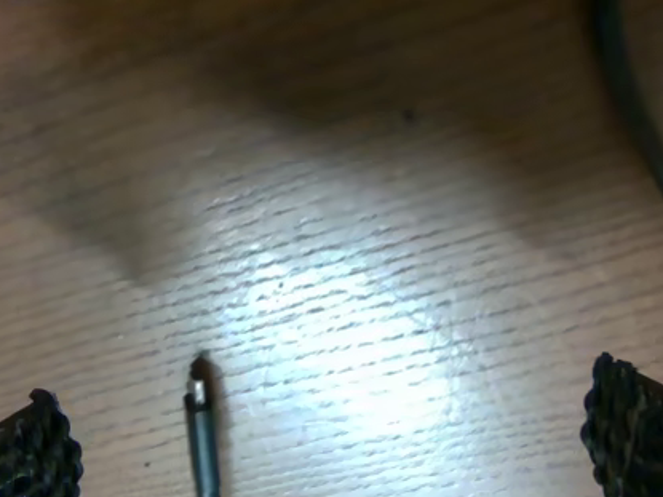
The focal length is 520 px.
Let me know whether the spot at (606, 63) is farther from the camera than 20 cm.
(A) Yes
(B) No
B

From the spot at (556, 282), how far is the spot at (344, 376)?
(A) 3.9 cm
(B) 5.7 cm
B

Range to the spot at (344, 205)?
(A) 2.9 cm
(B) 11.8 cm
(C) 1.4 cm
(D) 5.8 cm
B

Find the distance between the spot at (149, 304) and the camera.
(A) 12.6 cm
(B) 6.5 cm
A

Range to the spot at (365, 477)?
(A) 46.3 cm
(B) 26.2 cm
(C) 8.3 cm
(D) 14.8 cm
D

